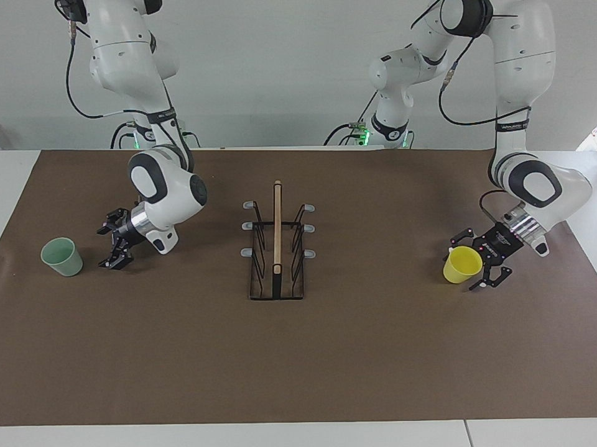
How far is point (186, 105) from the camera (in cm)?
183.7
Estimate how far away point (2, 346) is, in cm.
86.1
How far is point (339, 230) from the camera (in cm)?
106.9
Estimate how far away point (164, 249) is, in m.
0.90
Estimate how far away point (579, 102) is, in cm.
192.6
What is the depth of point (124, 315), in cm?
90.9
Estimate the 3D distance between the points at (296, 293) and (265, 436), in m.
0.32
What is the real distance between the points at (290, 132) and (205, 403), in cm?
150.2
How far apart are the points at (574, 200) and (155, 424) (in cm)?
100.6
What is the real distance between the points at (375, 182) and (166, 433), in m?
0.86
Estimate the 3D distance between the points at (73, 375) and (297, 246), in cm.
60.4
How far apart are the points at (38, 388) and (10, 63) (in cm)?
144.5
